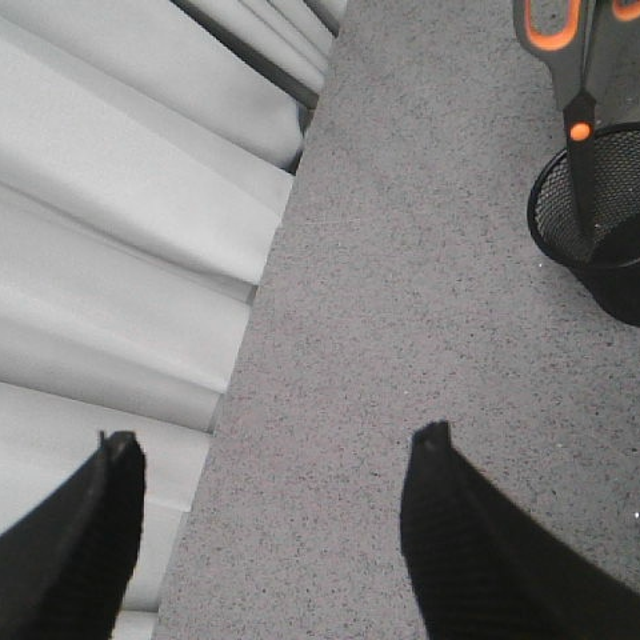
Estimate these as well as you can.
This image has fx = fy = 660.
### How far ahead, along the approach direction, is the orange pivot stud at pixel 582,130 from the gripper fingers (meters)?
0.248 meters

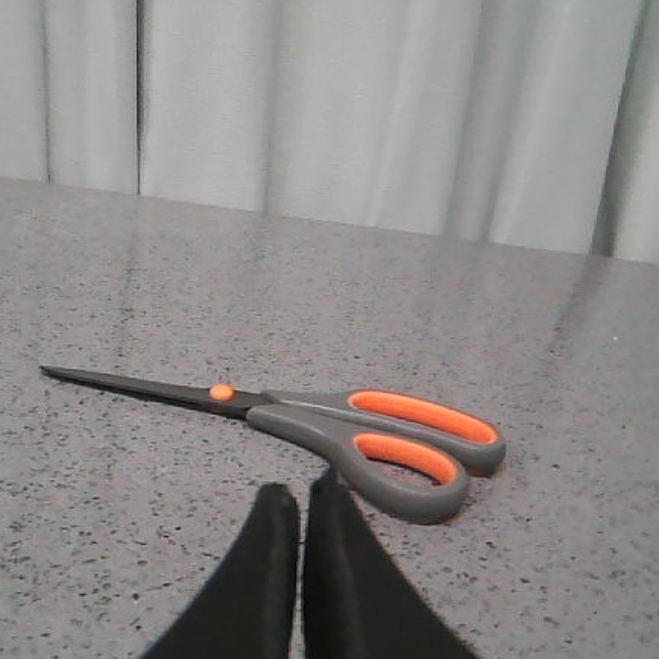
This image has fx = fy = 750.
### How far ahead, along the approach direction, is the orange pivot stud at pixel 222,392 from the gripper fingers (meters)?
0.191 meters

